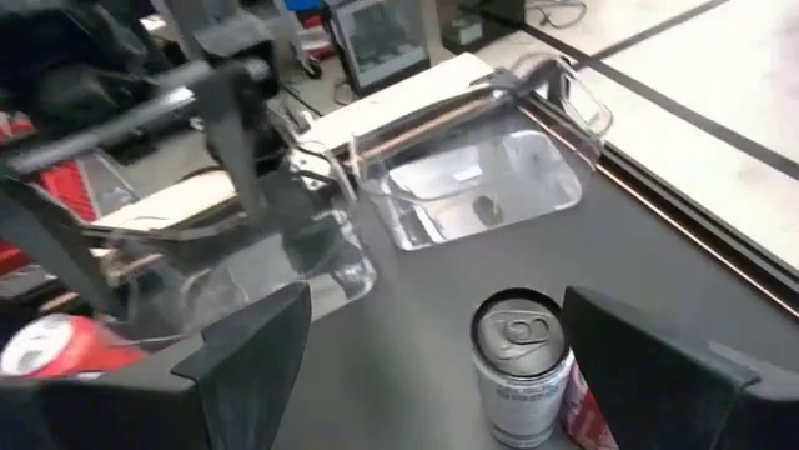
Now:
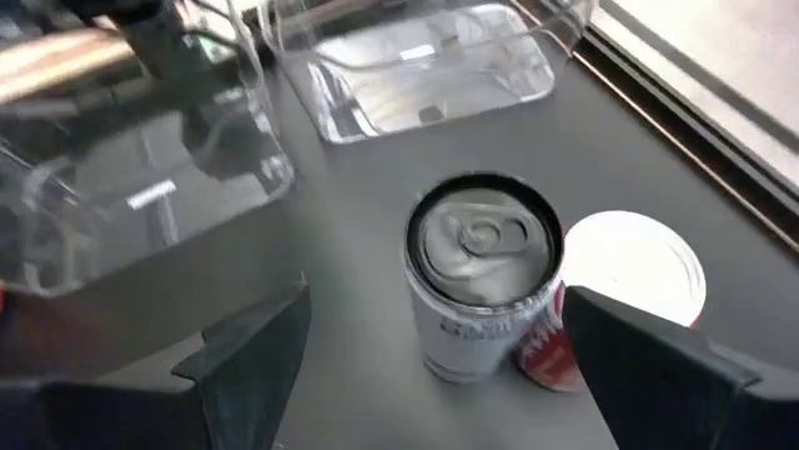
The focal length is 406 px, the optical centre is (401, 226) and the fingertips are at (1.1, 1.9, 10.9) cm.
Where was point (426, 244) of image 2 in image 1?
[484, 335]
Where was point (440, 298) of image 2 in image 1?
[494, 371]
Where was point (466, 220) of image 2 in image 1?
[508, 320]
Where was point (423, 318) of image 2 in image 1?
[485, 391]
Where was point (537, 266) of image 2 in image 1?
[557, 349]
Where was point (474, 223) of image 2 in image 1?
[513, 323]
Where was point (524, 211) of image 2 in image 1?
[546, 313]
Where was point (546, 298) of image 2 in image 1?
[565, 370]
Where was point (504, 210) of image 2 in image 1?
[532, 314]
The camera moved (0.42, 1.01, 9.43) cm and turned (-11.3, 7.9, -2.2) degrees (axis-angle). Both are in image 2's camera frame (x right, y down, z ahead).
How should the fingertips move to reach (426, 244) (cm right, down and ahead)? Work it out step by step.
In image 1: (484, 335)
Lens distortion: small
Without the rotation = (484, 335) rotated by (11.3, -7.9, 2.2) degrees = (423, 253)
Disparity in y = 253 - 244 = 9 px, too small to triangulate
Depth by eye ≈ 13.9 cm
Right of the camera = (x - centre x) · depth / focal length = (426 - 401) · 13.9 / 406 = 0.9 cm
Down from the camera = (y - centre y) · depth / focal length = (244 - 226) · 13.9 / 406 = 0.6 cm
From the fingertips = (right, down, depth) - fingertips = (0.9, 0.6, 13.9) - (1.1, 1.9, 10.9) = (-0.2, -1.3, 3.0) cm
Would closing now pinch that exact spot? no
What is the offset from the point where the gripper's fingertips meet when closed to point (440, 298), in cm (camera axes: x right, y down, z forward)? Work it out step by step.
In image 1: (494, 371)
Lens distortion: small
Without the rotation = (494, 371) rotated by (11.3, -7.9, 2.2) degrees = (430, 286)
Disparity in y = 286 - 298 = -12 px
Pixels from centre = 286 - 226 = 60 px
Depth = (focal length · move down - pixels from centre · move ahead) / disparity = (406 · 1.01 - 60 · 9.43) / (-12) = (410.06 - 565.8) / (-12) = -155.74 / (-12) = 13.0 cm
Right of the camera = (x - centre x) · depth / focal length = (440 - 401) · 13.0 / 406 = 1.2 cm
Down from the camera = (y - centre y) · depth / focal length = (298 - 226) · 13.0 / 406 = 2.3 cm
From the fingertips = (right, down, depth) - fingertips = (1.2, 2.3, 13.0) - (1.1, 1.9, 10.9) = (0.1, 0.4, 2.1) cm
Would closing now pinch that exact spot? no
